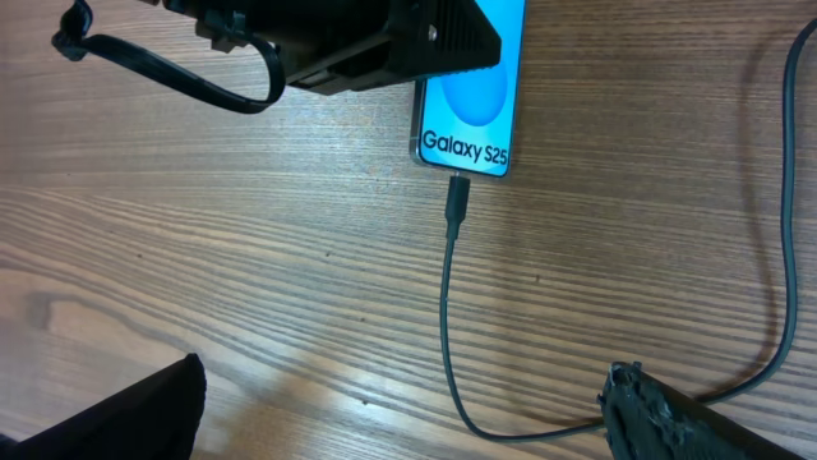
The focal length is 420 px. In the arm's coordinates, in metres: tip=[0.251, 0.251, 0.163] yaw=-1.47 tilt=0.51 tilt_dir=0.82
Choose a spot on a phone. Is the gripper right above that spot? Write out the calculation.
Phone: pixel (464, 120)
Where the gripper would land: (502, 272)
Gap right in the image ≈ -0.015 m
Gap up in the image ≈ 0.086 m
Image right, in the arm's axes = (cos(yaw), sin(yaw)) = (cos(-1.47), sin(-1.47)) = (0.101, -0.995)
Image up, in the arm's axes = (-sin(yaw), cos(yaw)) = (0.995, 0.101)
Move = gap right · image right + gap up · image up = -0.015 · (0.101, -0.995) + 0.086 · (0.995, 0.101) = (0.084, 0.024) m
Target = tip + move = (0.251, 0.251) + (0.084, 0.024) = (0.335, 0.275) m
Length of the move = √(0.084² + 0.024²) = 0.087 m
Lined up (within 0.02 m)? 0.087 ≥ 0.02, so no
